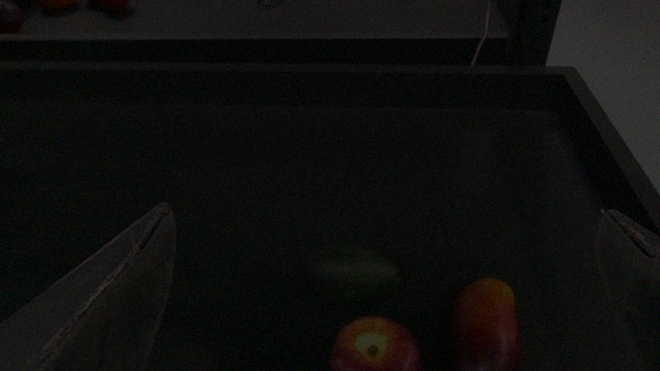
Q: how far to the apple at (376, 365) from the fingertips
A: roughly 37.6 centimetres
